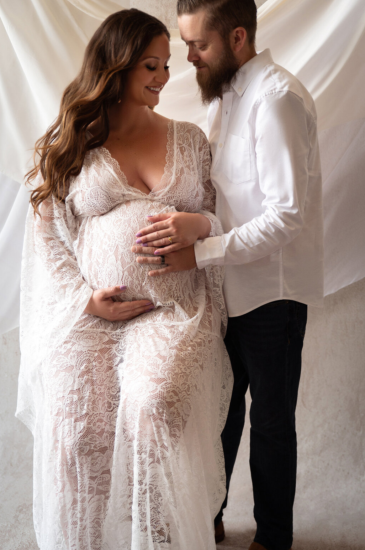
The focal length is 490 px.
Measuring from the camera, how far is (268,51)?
165cm

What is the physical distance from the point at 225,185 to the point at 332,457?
1437mm

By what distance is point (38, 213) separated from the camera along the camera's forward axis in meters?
1.65

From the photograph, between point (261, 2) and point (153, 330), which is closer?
point (153, 330)

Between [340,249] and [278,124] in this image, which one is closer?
[278,124]

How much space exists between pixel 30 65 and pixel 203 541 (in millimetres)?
1764

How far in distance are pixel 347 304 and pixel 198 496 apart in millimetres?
1292

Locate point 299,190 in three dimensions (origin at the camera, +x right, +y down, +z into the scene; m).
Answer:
(0.35, -0.25, 1.49)

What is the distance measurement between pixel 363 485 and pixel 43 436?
1518 mm

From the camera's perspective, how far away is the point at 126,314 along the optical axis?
60.6 inches

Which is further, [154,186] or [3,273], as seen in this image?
[3,273]

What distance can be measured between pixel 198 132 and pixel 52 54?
71 centimetres

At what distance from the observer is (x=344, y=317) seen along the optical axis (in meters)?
2.30

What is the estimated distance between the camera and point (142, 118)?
1748mm

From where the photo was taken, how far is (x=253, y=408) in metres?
1.73

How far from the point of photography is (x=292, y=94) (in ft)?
4.83

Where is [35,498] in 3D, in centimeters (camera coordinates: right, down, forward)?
(-47, 70, 155)

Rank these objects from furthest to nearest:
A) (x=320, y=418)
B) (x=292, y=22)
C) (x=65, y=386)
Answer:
(x=320, y=418) > (x=292, y=22) > (x=65, y=386)

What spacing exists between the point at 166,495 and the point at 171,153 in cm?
105

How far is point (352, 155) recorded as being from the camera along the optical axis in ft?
6.63

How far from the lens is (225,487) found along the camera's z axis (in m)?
1.57

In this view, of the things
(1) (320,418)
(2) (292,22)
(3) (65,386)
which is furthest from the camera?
(1) (320,418)

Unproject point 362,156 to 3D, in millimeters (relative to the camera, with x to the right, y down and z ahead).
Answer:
(734, -482, 2016)
